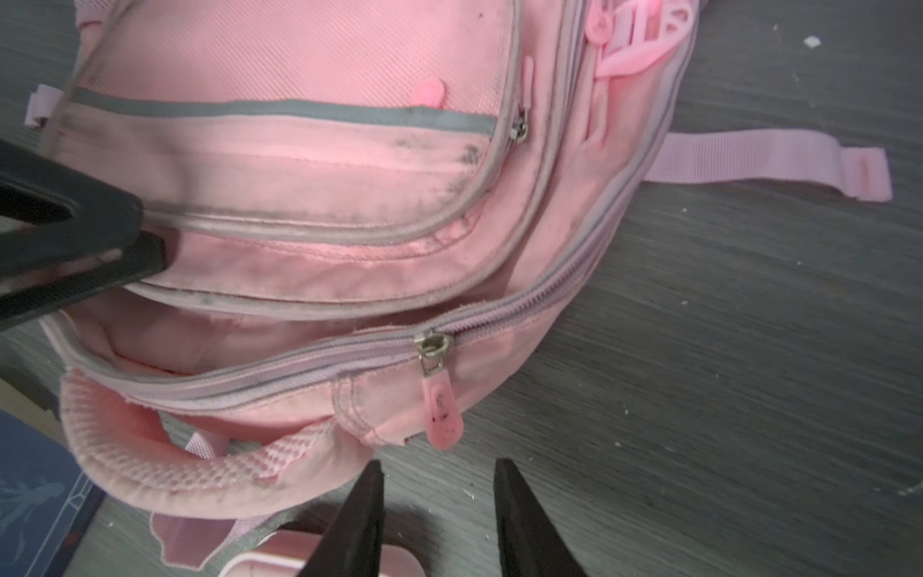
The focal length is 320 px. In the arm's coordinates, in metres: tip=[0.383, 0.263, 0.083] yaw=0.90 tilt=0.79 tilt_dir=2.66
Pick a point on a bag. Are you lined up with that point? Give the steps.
Bag: at (386, 167)
Going straight down, the gripper lands at: (464, 444)
Gap right in the image: about -0.023 m
Gap up in the image: about 0.106 m
Image right, in the arm's axes = (cos(yaw), sin(yaw)) = (cos(0.90), sin(0.90)) = (0.622, 0.783)
Image up, in the arm's axes = (-sin(yaw), cos(yaw)) = (-0.783, 0.622)
Move = gap right * image right + gap up * image up = -0.023 * (0.622, 0.783) + 0.106 * (-0.783, 0.622) = (-0.097, 0.048) m
Target = tip + move = (0.383, 0.263) + (-0.097, 0.048) = (0.286, 0.311) m
Distance to move = sqrt((-0.097)^2 + 0.048^2) = 0.108 m
Lined up (within 0.02 m)? 0.108 >= 0.02, so no
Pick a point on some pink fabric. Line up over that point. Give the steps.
Pink fabric: at (770, 153)
Going straight down, the gripper lands at: (464, 444)
Gap right in the image: about 0.165 m
Gap up in the image: about 0.133 m
Image right, in the arm's axes = (cos(yaw), sin(yaw)) = (cos(0.90), sin(0.90)) = (0.622, 0.783)
Image up, in the arm's axes = (-sin(yaw), cos(yaw)) = (-0.783, 0.622)
Move = gap right * image right + gap up * image up = 0.165 * (0.622, 0.783) + 0.133 * (-0.783, 0.622) = (-0.002, 0.212) m
Target = tip + move = (0.383, 0.263) + (-0.002, 0.212) = (0.381, 0.475) m
Distance to move = sqrt((-0.002)^2 + 0.212^2) = 0.212 m
Lined up already (within 0.02 m)? 0.212 >= 0.02, so no
